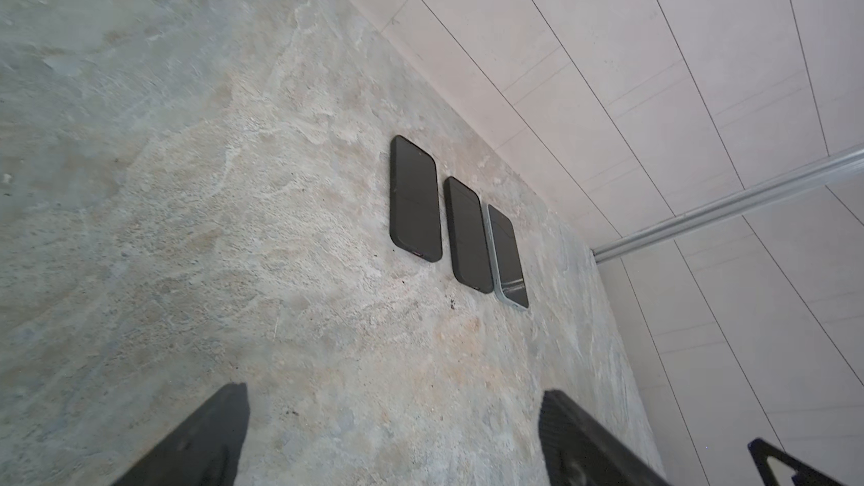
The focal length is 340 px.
In order to align with the phone at (417, 230), should the arm translate left or right?
Answer:
right
Robot, how far forward along the tool axis is the phone at (417, 230) from your fingertips in millimeters?
Answer:
approximately 267 mm
